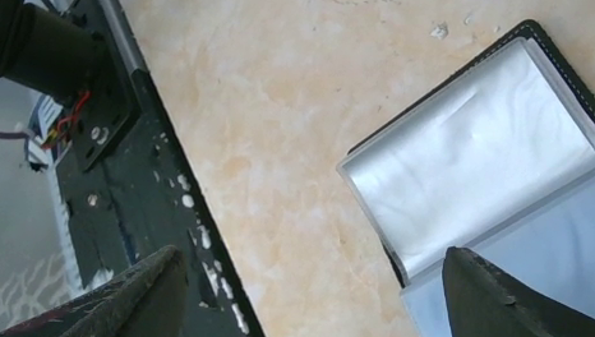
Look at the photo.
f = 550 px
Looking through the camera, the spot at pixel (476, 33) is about 248 mm away.
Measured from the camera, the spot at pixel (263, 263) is 295 mm away.
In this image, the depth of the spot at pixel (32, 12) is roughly 428 mm.
